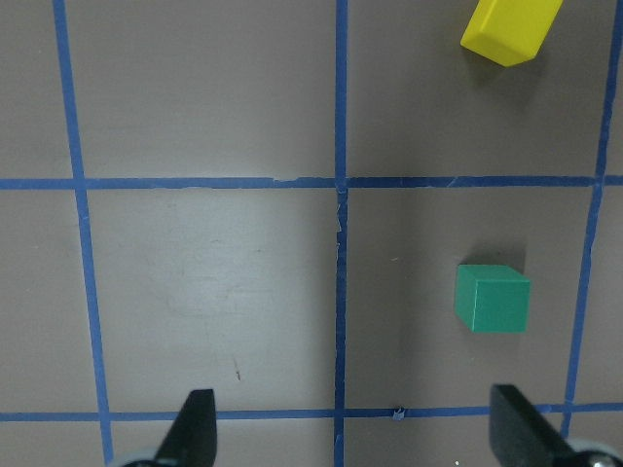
What's the approach distance from the fingertips to the green cube at (x=492, y=299)? -> approx. 232 mm
lateral delta fingertips to the green cube at (x=492, y=299) -> right: 140 mm
